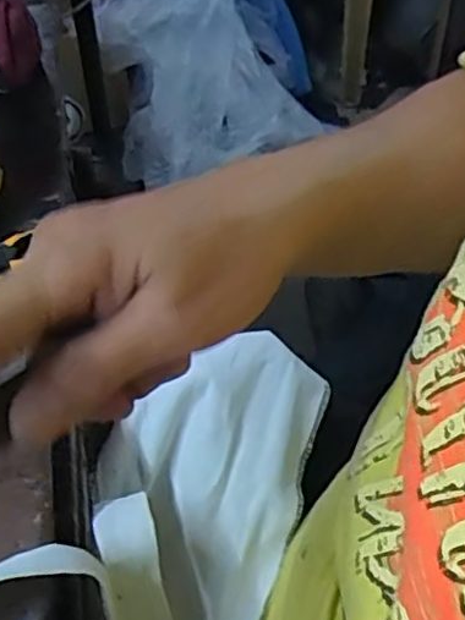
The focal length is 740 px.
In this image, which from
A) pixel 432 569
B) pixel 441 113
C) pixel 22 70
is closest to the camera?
pixel 432 569

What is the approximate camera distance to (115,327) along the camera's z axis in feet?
0.749

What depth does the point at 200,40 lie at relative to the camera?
1615 mm

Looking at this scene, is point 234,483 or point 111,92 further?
point 111,92

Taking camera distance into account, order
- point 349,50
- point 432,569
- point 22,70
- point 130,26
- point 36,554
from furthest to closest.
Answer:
point 349,50 → point 130,26 → point 22,70 → point 36,554 → point 432,569

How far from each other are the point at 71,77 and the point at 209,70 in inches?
13.24

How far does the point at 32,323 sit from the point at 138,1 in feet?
4.926

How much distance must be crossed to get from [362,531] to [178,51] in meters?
1.482

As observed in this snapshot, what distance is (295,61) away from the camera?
1768mm

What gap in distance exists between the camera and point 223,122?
5.129ft

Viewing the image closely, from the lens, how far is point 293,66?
69.79 inches

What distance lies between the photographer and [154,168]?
1509 millimetres

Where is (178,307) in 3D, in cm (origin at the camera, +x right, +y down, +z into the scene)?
(-1.7, 0.0, 22.4)

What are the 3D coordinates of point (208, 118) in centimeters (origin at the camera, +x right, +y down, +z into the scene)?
(-5.2, -38.9, 156.7)

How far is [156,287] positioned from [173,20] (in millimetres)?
1514

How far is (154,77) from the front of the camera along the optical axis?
158.4 centimetres

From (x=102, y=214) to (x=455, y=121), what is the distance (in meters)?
0.181

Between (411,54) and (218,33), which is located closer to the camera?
(218,33)

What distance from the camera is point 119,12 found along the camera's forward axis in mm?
1513

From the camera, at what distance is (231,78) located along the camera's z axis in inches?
62.15

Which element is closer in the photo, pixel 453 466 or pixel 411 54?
pixel 453 466

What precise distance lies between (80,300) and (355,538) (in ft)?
0.474

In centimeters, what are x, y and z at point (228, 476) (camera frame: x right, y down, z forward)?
(-0.3, 9.5, 41.6)
